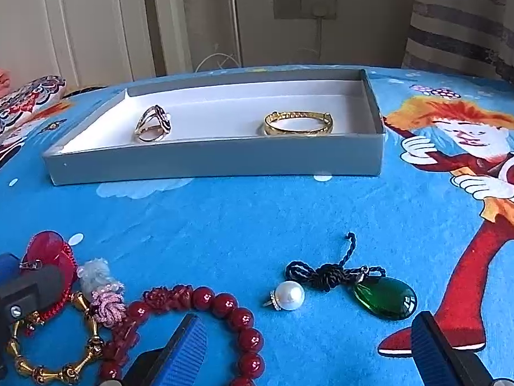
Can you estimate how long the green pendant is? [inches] 1.3 in.
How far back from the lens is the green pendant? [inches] 6.2 in.
